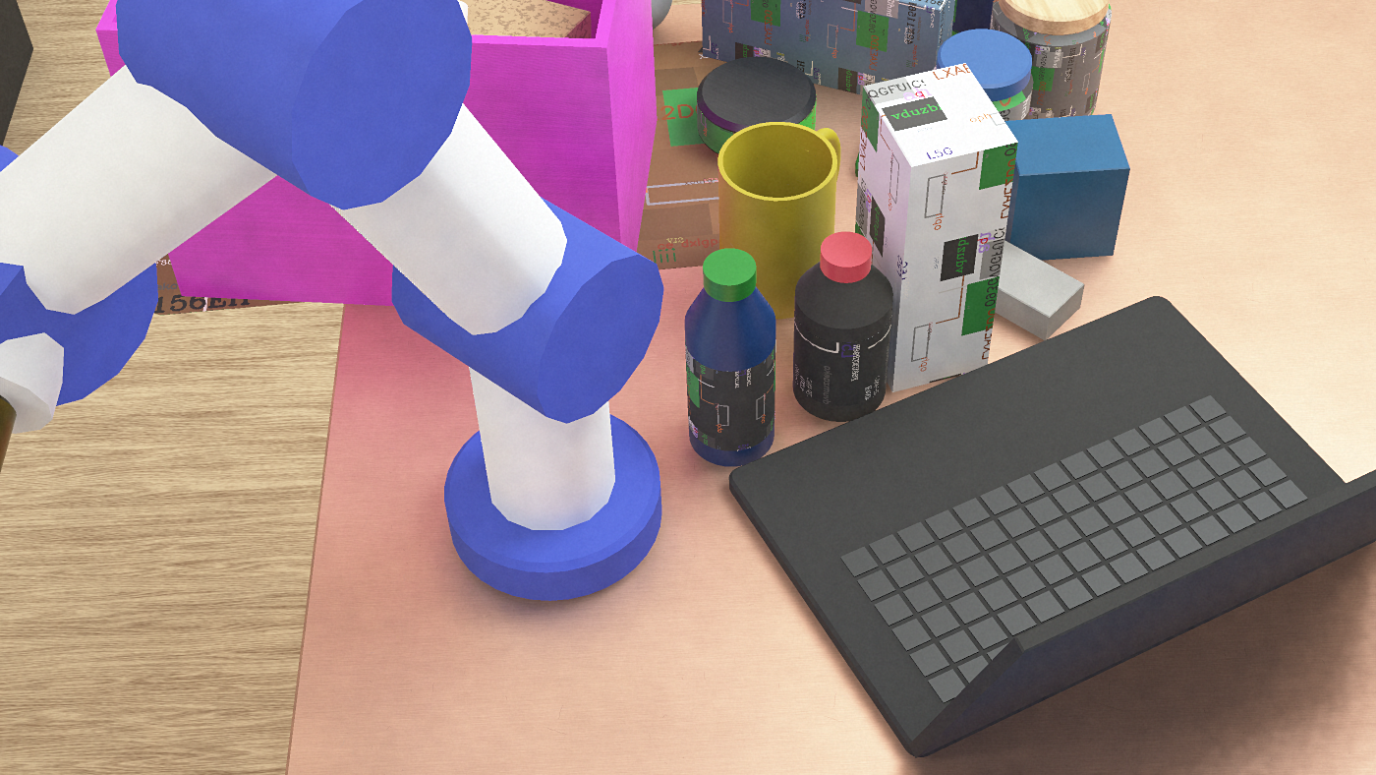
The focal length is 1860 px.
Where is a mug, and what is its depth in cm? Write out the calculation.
Position in the image: (778, 221)
Endpoints: (719, 214), (833, 225)
Size in pixels = sqrt((833 - 719)**2 + (225 - 214)**2) = 115 px
Physical size ~ 7.3 cm
Depth = focal length * physical size / size in pixels = 1860 * 7.3 / 115 = 118.1 cm
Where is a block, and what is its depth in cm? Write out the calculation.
Position in the image: (1066, 187)
Endpoints: (1067, 117), (1067, 258)
Size in pixels = 258 - 117 = 141 px
Physical size ~ 9.3 cm
Depth = focal length * physical size / size in pixels = 1860 * 9.3 / 141 = 122.7 cm
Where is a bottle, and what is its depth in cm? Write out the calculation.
Position in the image: (730, 363)
Endpoints: (686, 357), (774, 357)
Size in pixels = 774 - 686 = 88 px
Physical size ~ 5.1 cm
Depth = focal length * physical size / size in pixels = 1860 * 5.1 / 88 = 107.8 cm
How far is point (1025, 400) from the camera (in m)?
1.151
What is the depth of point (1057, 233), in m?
1.232
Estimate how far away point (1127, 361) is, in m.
1.171
